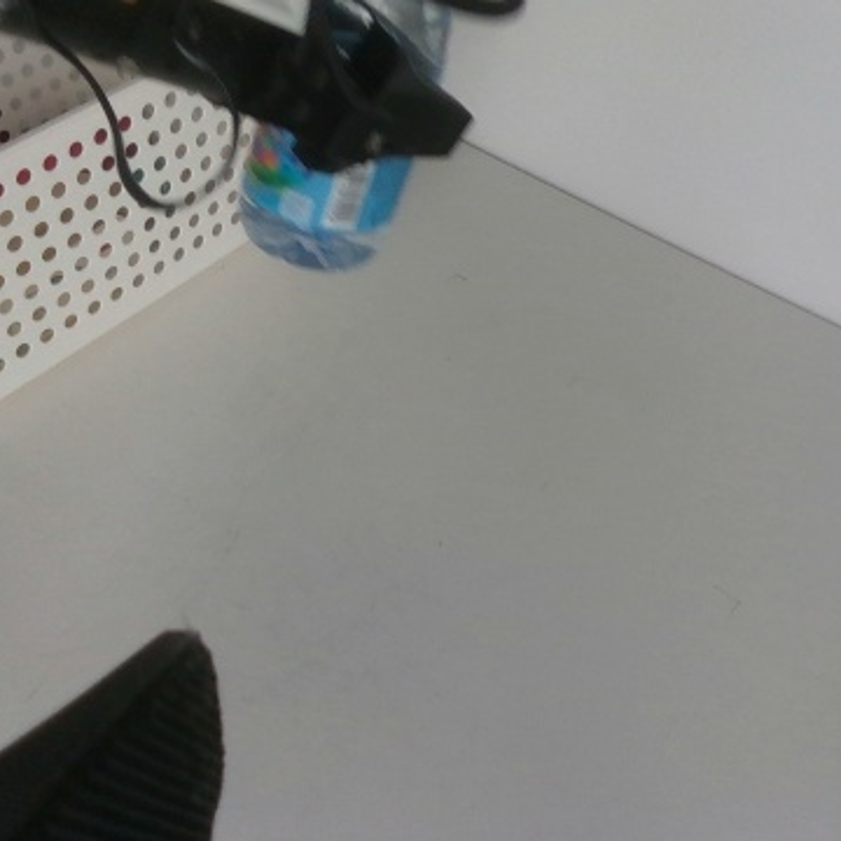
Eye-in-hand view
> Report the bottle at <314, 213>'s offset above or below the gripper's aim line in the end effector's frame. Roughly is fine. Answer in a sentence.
Viewed through the wrist-mounted camera, the bottle at <314, 213> is displaced vertically from the gripper's boresight by 11 millimetres up.
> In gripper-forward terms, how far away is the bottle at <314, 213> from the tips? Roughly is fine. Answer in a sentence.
The forward distance from the fingertips along the approach axis to the bottle at <314, 213> is 290 millimetres.
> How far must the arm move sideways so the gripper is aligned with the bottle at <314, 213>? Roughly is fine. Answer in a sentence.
The off-center distance of the bottle at <314, 213> from the gripper centerline is 71 millimetres left.
